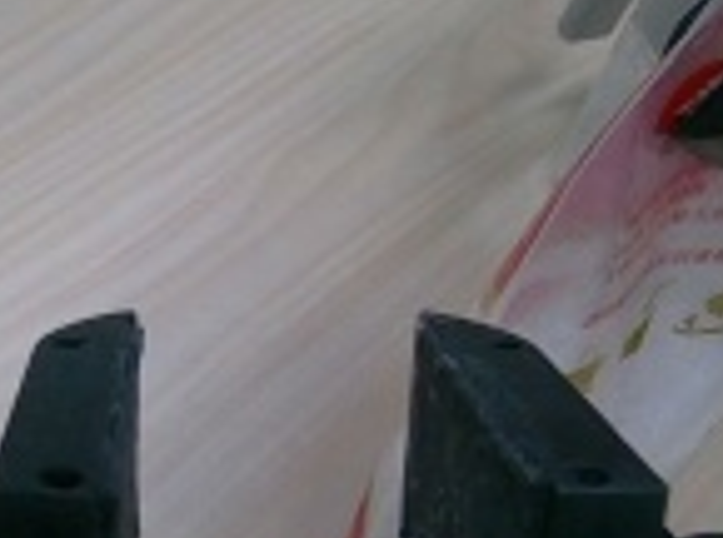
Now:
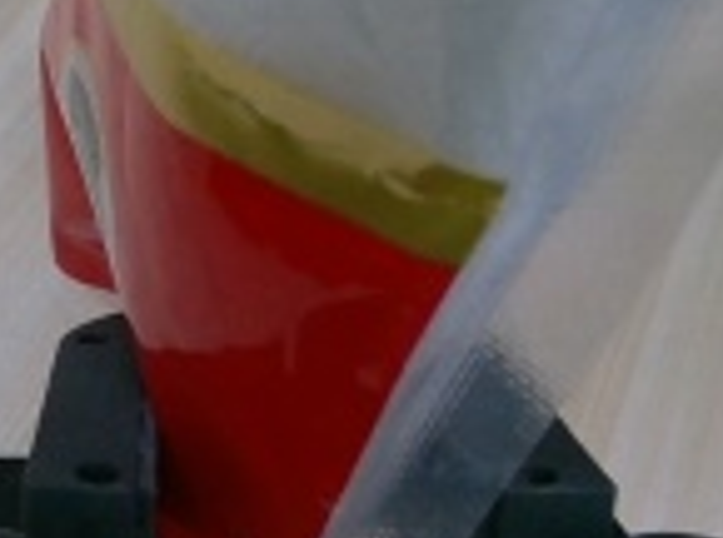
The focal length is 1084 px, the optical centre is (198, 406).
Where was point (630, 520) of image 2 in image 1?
out of view
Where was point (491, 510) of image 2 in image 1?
on the gripper
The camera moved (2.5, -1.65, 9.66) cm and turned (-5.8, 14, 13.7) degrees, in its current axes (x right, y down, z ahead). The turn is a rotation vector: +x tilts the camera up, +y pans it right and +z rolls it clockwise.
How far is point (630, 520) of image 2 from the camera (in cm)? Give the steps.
Match in image 1: out of view, so can't triangulate
Depth by eye ~ 22.6 cm
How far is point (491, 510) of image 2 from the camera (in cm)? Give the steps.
Match in image 1: it moves with the camera, so can't triangulate
Depth by eye ~ 8.0 cm
